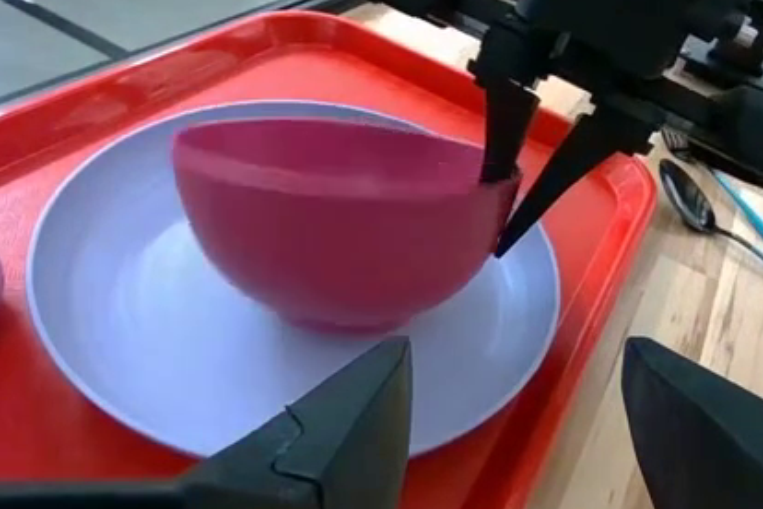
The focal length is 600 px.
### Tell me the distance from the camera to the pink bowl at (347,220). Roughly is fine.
21cm.

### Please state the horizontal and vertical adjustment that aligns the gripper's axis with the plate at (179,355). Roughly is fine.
Left 15cm and down 8cm.

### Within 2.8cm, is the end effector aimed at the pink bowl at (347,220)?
Nope.

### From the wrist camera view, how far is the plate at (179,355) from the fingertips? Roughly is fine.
22cm.

